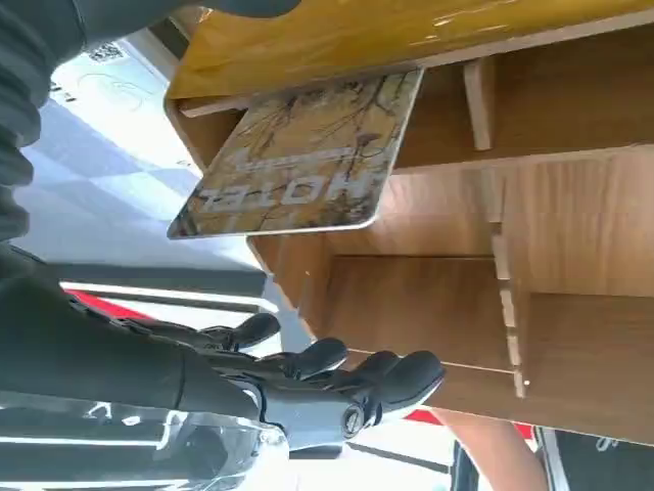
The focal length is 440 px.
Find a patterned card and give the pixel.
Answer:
[302,154]

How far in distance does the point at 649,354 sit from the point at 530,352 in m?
0.044

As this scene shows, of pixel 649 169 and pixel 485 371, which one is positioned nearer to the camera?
pixel 649 169

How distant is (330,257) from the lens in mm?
246

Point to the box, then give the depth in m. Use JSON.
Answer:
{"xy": [607, 226], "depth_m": 0.165}

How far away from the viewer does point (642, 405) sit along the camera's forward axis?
0.169 m

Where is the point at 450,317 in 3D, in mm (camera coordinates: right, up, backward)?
(57, -33, -204)

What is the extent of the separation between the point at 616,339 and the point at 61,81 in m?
0.277

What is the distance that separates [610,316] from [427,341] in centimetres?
7.8

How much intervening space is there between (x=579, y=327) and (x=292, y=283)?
5.11 inches

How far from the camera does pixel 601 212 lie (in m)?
0.161

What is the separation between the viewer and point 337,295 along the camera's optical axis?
23.8 cm

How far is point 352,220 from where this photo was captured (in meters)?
0.084

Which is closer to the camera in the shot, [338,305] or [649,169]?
[649,169]

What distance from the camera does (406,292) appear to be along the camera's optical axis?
22.1 cm

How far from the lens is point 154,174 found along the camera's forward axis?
221.1cm

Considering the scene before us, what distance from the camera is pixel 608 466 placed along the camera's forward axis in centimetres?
71.1

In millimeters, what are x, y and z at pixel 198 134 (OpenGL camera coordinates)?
(-45, 39, -156)
